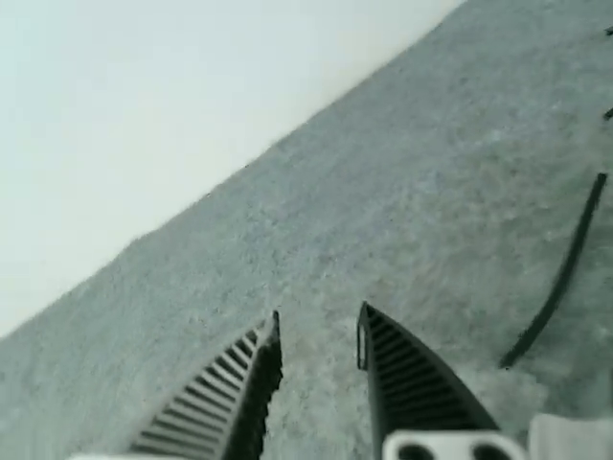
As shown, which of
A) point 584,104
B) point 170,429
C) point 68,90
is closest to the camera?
point 170,429

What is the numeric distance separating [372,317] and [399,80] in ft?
0.918

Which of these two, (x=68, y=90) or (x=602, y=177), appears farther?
(x=68, y=90)

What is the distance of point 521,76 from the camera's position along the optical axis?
323 mm

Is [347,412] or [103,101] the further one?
[103,101]

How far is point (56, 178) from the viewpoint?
386 mm

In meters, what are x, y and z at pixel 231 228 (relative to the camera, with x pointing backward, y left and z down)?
(-0.310, 0.053, -0.001)

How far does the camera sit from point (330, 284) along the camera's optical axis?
0.870ft

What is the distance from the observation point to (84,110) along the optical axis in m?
0.385

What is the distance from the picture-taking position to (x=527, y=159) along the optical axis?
0.281 metres

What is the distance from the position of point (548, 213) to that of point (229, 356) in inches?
8.86

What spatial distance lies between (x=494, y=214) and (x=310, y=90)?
191 mm

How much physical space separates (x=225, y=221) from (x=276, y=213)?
0.126ft

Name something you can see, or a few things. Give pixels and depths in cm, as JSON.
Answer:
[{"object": "gray tabletop", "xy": [431, 192], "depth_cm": 28.6}]

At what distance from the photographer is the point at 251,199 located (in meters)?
0.321

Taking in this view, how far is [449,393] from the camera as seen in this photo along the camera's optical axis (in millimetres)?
87

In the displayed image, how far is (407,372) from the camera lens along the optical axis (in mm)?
96

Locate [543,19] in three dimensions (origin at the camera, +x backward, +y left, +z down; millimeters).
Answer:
(-351, -194, -171)
